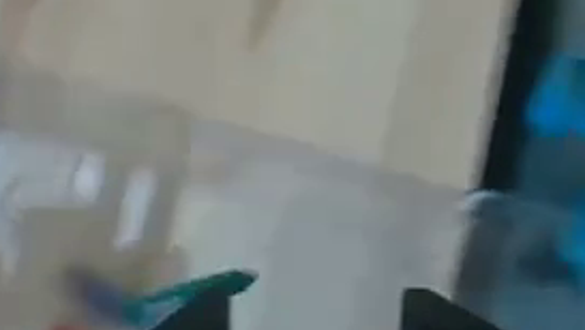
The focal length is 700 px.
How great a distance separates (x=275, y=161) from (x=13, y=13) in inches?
4.94

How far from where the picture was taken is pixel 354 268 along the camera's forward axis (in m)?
0.320

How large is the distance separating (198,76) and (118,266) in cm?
8.9

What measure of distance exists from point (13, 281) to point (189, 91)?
0.108m

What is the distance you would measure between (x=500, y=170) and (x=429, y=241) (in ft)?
0.173

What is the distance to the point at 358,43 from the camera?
1.082 ft

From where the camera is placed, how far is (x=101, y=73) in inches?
11.43

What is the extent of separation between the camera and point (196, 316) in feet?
0.301

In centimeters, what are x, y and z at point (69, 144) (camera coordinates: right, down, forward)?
(-9.2, -0.8, 28.4)

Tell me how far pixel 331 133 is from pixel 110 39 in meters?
0.106

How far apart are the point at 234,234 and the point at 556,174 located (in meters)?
0.173

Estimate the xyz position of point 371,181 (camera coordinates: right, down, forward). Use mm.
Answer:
(37, 8, 326)

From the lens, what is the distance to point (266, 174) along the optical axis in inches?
12.21

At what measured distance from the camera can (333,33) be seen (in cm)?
32.6

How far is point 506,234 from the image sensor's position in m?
0.348

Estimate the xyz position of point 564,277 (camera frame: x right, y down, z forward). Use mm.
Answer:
(139, 58, 359)

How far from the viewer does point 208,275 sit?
298 millimetres

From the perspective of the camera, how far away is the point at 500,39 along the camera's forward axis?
1.165ft
